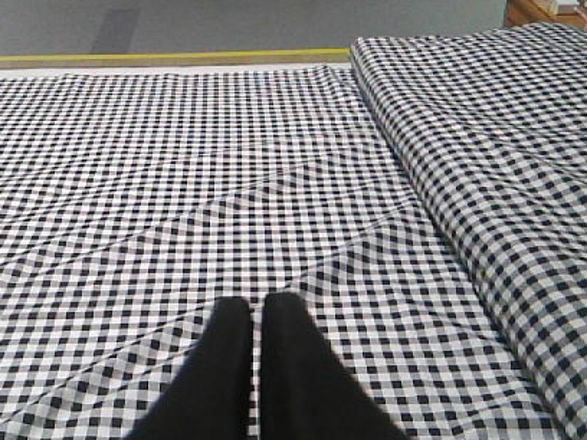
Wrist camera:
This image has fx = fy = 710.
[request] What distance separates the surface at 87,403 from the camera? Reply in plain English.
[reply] Close to 0.701 m.
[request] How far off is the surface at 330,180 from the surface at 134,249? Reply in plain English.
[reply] Approximately 0.320 m.
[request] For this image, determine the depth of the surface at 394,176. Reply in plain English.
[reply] 1.088 m, roughly.
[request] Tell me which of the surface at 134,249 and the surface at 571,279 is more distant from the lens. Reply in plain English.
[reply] The surface at 134,249 is further away.
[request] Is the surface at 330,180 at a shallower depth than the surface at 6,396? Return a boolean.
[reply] false
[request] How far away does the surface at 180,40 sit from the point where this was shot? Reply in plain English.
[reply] Somewhere near 3.362 m.
